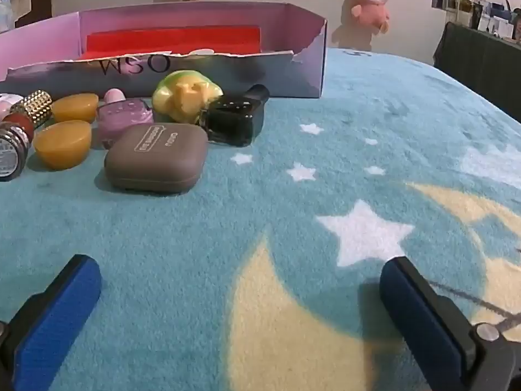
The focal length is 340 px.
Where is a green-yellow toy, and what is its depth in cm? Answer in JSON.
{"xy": [184, 95], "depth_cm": 20.6}
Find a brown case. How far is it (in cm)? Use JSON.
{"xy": [156, 158], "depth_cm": 15.3}
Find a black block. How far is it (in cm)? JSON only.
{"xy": [236, 115], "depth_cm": 19.5}
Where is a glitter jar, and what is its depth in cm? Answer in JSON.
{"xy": [3, 152], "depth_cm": 15.6}
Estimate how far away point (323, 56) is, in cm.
26.2
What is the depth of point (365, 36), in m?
1.34
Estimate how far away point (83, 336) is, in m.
0.09
